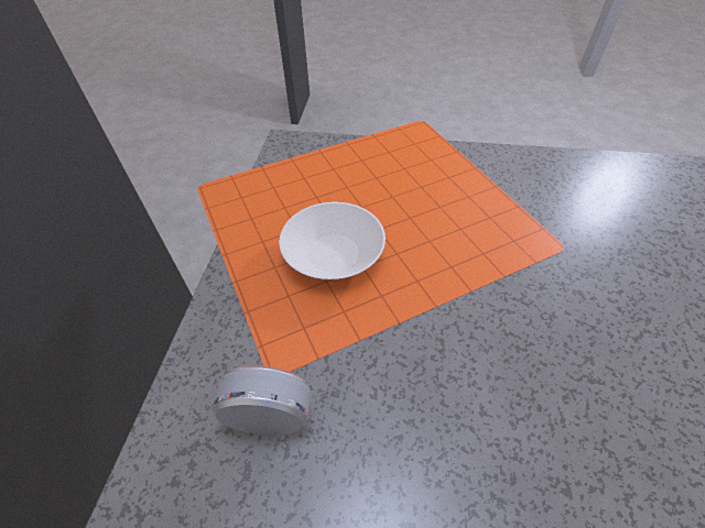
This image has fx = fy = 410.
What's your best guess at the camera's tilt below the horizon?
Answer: 50°
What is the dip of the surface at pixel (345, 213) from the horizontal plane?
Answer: 45°
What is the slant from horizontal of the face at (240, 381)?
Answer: 17°
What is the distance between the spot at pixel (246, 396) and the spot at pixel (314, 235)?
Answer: 0.27 metres
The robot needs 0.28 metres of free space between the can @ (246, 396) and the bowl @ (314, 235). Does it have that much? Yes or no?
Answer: no
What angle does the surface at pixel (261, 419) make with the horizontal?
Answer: 90°
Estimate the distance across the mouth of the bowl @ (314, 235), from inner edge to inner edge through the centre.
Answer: 0.13 metres
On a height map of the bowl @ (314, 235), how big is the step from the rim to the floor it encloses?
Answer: 0.03 metres
